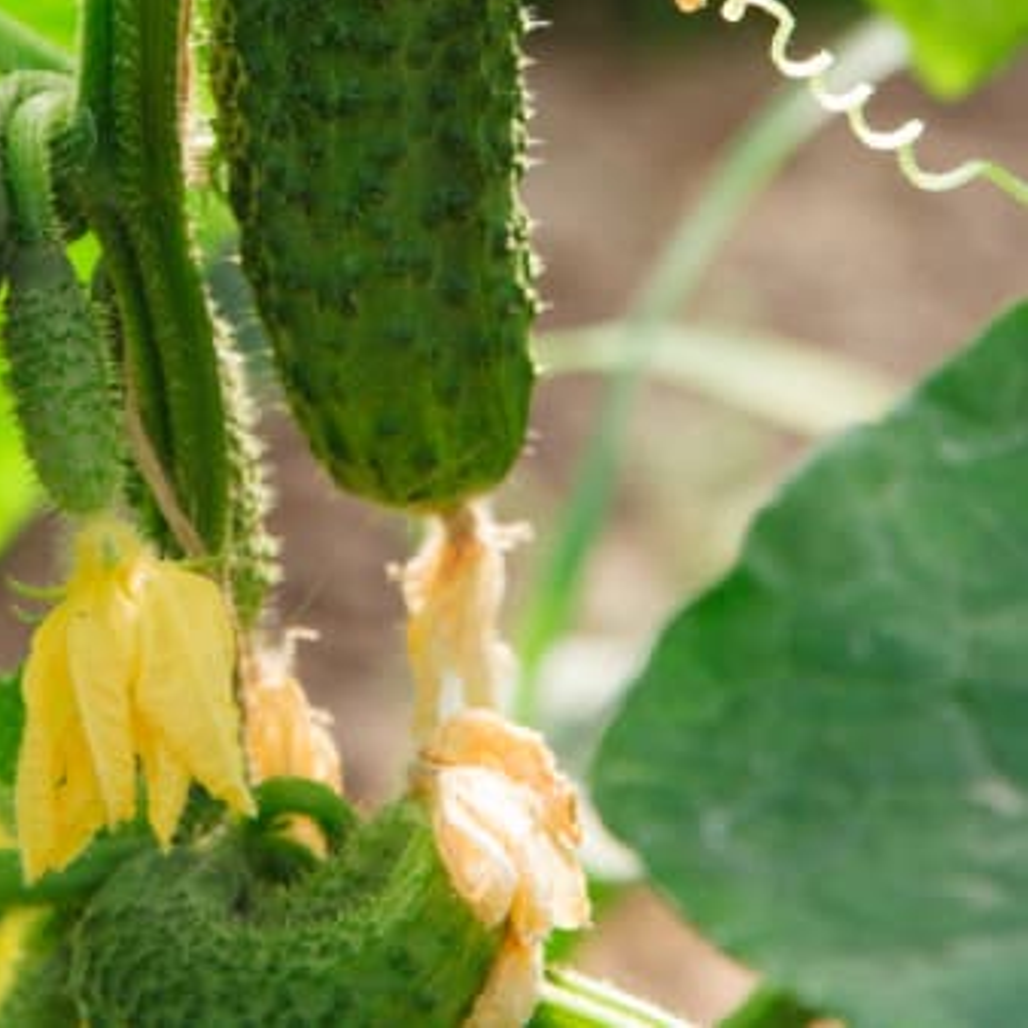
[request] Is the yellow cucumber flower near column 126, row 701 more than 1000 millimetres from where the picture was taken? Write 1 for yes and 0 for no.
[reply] 0
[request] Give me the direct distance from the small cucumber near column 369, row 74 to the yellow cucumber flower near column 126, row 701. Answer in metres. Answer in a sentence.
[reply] distance from the small cucumber near column 369, row 74 to the yellow cucumber flower near column 126, row 701 is roughly 0.082 metres
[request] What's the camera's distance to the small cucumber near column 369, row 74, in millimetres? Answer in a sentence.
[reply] The small cucumber near column 369, row 74 has a depth from the camera of 595 millimetres.
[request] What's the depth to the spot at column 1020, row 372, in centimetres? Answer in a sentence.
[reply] The distance between the lens and the spot at column 1020, row 372 is 56.1 centimetres.
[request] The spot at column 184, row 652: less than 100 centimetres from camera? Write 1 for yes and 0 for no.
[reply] 1
